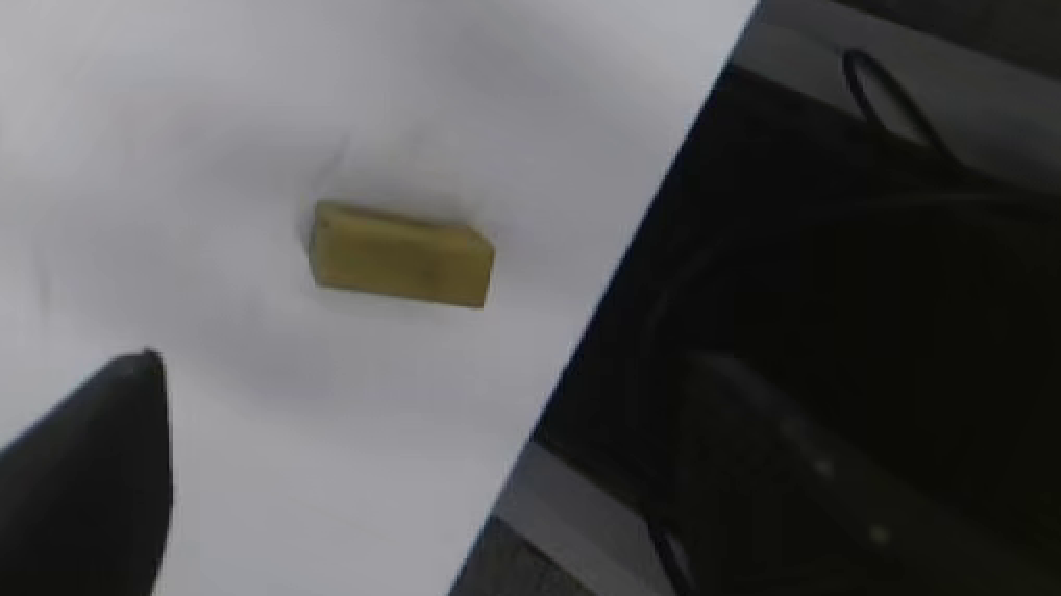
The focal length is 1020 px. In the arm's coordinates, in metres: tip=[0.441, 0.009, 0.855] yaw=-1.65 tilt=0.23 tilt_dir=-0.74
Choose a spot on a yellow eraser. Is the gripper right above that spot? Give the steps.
Yellow eraser: pixel (401, 255)
Where the gripper would land: (361, 258)
Offset right in the image ≈ 0.008 m
Offset up in the image ≈ 0.001 m
Image right, in the arm's axes = (cos(yaw), sin(yaw)) = (cos(-1.65), sin(-1.65)) = (-0.079, -0.997)
Image up, in the arm's axes = (-sin(yaw), cos(yaw)) = (0.997, -0.079)
Move = offset right × image right + offset up × image up = 0.008 × (-0.079, -0.997) + 0.001 × (0.997, -0.079) = (0.000, -0.008) m
New position = tip + move = (0.441, 0.009) + (0.000, -0.008) = (0.441, 0.001) m
Length of the move = √(0.000² + (-0.008)²) = 0.008 m
Lined up (within 0.02 m)? 0.008 < 0.02, so yes
